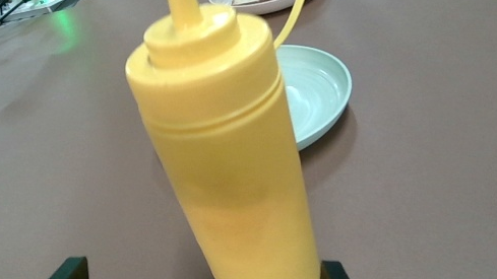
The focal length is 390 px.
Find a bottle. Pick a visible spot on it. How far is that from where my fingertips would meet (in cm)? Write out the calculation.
Where the fingertips would meet: pixel (208, 269), depth ≈ 16.4 cm
Bottle: pixel (223, 176), depth ≈ 15.8 cm
Forward = object depth - fingertip depth = 15.8 - 16.4 = -0.6 cm
Right of the fingertips ≈ 0.6 cm
Down from the fingertips ≈ -4.0 cm
Straight-line distance = √(forward² + right² + down²) = √((-0.6)² + 0.6² + (-4.0)²) = 4.1 cm
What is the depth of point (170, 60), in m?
0.142
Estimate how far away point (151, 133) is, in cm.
16.0
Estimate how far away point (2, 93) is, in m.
0.617
